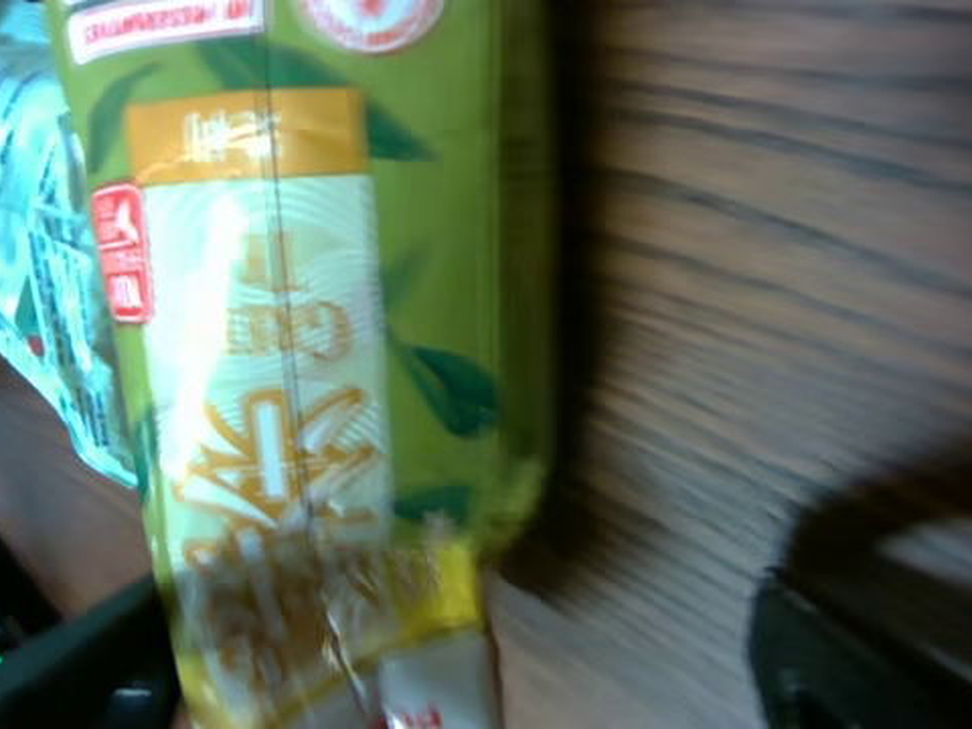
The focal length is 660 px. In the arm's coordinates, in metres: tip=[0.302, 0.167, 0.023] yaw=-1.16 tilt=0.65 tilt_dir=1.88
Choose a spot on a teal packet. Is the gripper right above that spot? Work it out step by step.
Teal packet: pixel (37, 280)
Going straight down, the gripper lands at: (468, 602)
Offset right in the picture ≈ -0.143 m
Offset up in the picture ≈ 0.025 m
Picture right, in the arm's axes = (cos(yaw), sin(yaw)) = (cos(-1.16), sin(-1.16)) = (0.399, -0.917)
Picture up, in the arm's axes = (-sin(yaw), cos(yaw)) = (0.917, 0.399)
Move = offset right × picture right + offset up × picture up = -0.143 × (0.399, -0.917) + 0.025 × (0.917, 0.399) = (-0.034, 0.141) m
Goal = tip + move = (0.302, 0.167) + (-0.034, 0.141) = (0.268, 0.308) m
Length of the move = √((-0.034)² + 0.141²) = 0.145 m
Lined up (within 0.02 m)? 0.145 ≥ 0.02, so no
